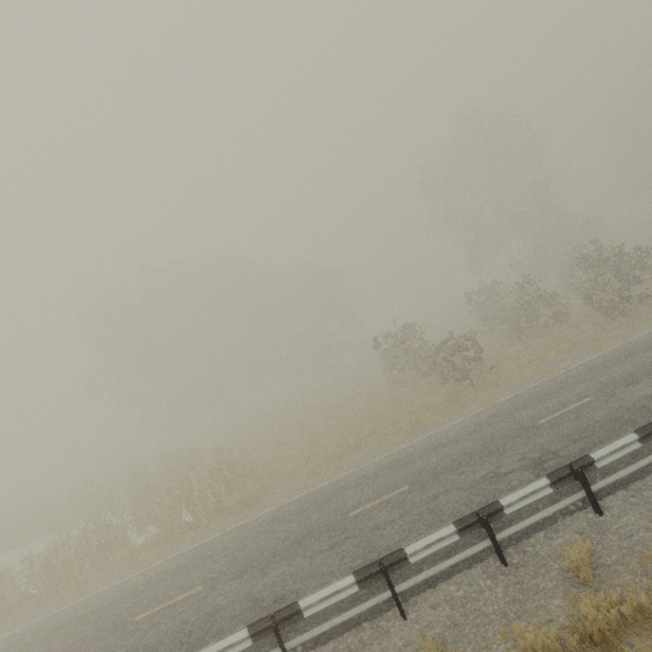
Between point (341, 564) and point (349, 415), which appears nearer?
point (341, 564)

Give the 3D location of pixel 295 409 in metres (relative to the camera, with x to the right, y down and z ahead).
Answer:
(-2.41, 6.06, 34.22)

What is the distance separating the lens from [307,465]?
18.3 m

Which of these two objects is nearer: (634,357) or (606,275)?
(634,357)

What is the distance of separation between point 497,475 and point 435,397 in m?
9.24

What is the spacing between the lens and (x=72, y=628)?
12249 mm

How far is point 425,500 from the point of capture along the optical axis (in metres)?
11.8

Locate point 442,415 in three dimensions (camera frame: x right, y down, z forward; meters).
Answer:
(4.37, 3.40, 18.78)

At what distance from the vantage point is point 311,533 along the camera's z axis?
1236cm

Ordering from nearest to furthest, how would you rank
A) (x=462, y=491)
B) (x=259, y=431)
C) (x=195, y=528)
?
1. (x=462, y=491)
2. (x=195, y=528)
3. (x=259, y=431)

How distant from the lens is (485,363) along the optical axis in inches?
1001

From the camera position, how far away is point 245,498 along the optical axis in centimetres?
1770

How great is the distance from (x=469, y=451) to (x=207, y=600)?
7.82 m

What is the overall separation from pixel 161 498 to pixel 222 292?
29001mm

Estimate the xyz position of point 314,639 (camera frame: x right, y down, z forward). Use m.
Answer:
(-0.27, 5.48, 8.52)

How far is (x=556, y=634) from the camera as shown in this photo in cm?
705

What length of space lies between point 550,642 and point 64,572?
17.5 meters

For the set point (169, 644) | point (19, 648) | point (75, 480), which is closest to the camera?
point (169, 644)

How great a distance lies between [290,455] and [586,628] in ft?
50.4

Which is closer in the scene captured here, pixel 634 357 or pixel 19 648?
pixel 19 648
